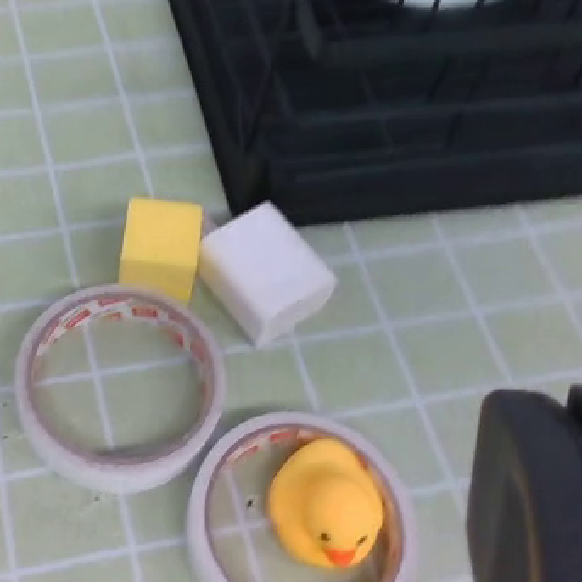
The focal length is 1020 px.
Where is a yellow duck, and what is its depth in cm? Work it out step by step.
Position in the image: (326, 508)
Edges: (282, 463), (370, 551)
Span in pixels = sqrt((370 - 282)^2 + (551 - 463)^2) = 124 px
Real span ≈ 5.0 cm
Depth = focal length * real span / span in pixels = 1020 * 5.0 / 124 = 41.1 cm
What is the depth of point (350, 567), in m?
0.432
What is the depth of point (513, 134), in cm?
56.0
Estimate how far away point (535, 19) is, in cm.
65.2
